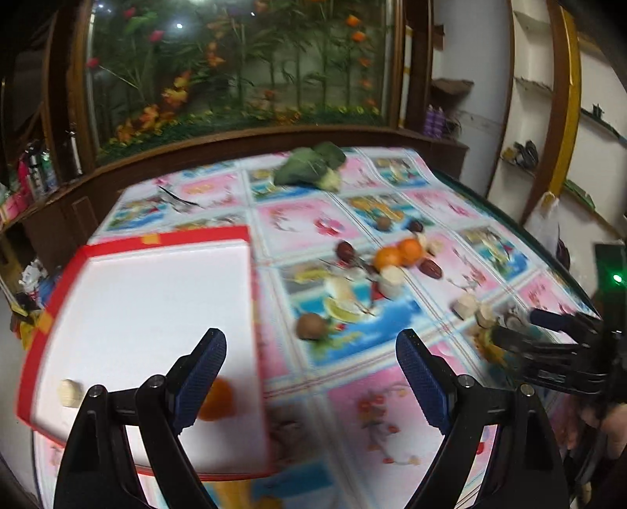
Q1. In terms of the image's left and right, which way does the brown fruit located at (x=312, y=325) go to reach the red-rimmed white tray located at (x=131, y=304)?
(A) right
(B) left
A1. B

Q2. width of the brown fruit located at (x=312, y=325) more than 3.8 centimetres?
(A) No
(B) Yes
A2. A

